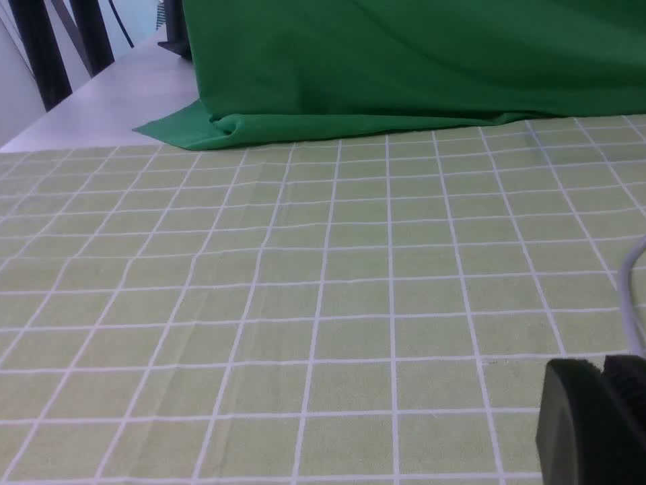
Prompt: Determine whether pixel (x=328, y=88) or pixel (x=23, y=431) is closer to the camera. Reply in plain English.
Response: Comparing pixel (x=328, y=88) and pixel (x=23, y=431), the smaller distance from the camera belongs to pixel (x=23, y=431).

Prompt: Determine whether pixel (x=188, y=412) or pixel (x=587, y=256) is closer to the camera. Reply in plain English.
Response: Comparing pixel (x=188, y=412) and pixel (x=587, y=256), the smaller distance from the camera belongs to pixel (x=188, y=412).

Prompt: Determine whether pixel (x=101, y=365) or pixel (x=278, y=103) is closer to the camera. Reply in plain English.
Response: Comparing pixel (x=101, y=365) and pixel (x=278, y=103), the smaller distance from the camera belongs to pixel (x=101, y=365).

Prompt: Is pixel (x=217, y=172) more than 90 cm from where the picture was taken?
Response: no

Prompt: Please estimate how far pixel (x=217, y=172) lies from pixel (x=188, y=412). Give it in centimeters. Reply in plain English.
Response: Pixel (x=188, y=412) lies at a distance from pixel (x=217, y=172) of about 31.5 cm.

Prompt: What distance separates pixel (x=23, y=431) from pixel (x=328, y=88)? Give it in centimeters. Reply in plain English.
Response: Between pixel (x=23, y=431) and pixel (x=328, y=88), the distance is 43.9 cm.

